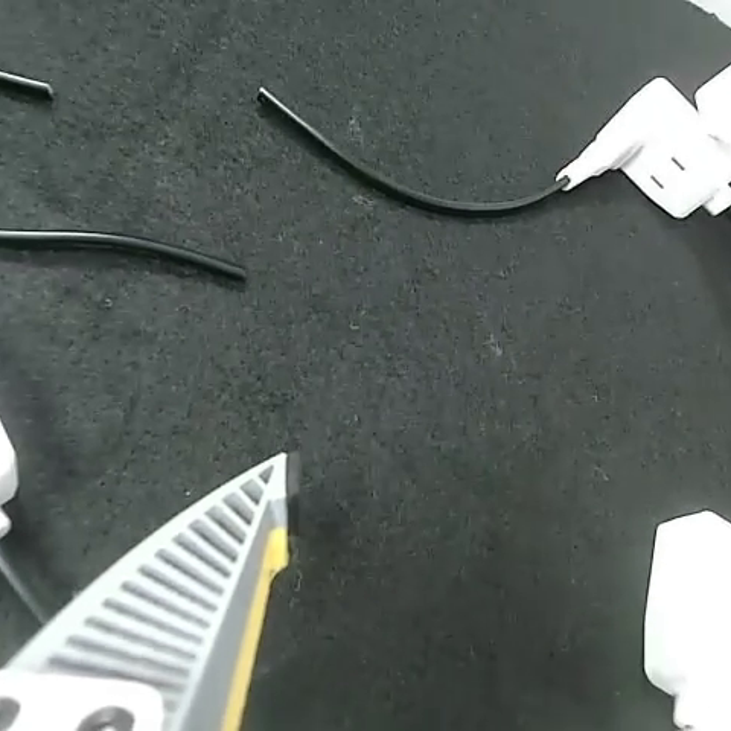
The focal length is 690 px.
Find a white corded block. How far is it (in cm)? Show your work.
Pixel: (655, 140)
Opposite edges: (607, 125), (695, 209)
Size in pixels = √((695 − 607)² + (209 − 125)²) = 122 px
Actual size ≈ 4.8 cm
Distance = focal length × actual size / size in pixels = 690 × 4.8 / 122 = 27.1 cm
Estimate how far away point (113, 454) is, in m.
0.162
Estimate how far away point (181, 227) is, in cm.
19.4
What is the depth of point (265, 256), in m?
0.200
